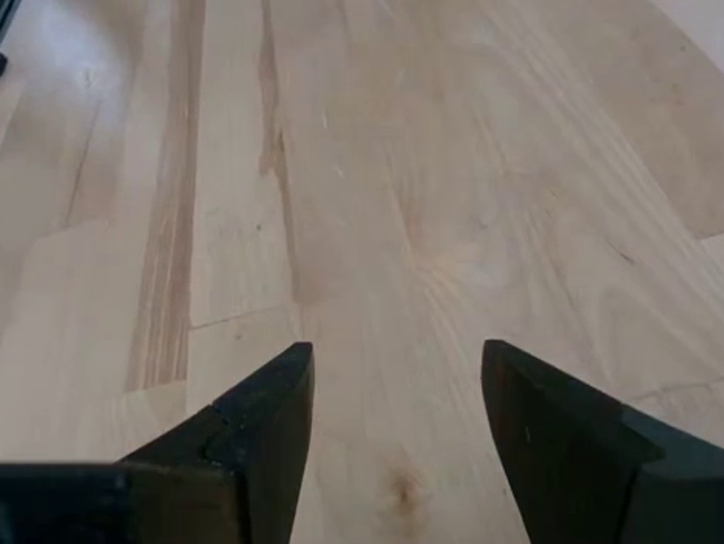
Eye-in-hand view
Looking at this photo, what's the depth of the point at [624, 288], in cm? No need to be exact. 16 cm.
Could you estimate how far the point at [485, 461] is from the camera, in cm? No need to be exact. 15 cm.
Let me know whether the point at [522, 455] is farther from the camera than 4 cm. Yep.
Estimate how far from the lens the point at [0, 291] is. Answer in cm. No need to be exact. 24 cm.
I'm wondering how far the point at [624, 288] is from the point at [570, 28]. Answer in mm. 142 mm.
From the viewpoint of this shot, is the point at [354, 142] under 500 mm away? Yep.
